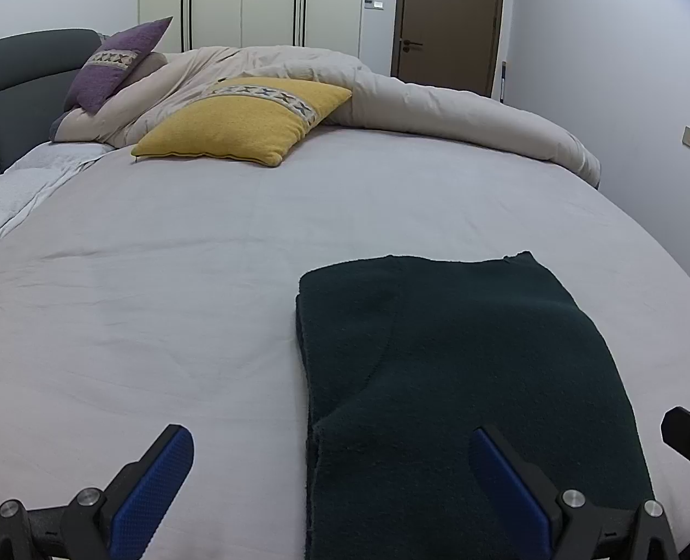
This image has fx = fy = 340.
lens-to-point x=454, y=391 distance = 18.2 cm
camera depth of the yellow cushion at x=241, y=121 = 60.5 cm
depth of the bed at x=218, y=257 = 33.2 cm
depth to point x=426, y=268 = 27.8 cm
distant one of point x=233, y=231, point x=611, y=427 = point x=233, y=231
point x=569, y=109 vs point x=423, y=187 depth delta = 94.7 cm
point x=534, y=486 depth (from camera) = 6.6 cm
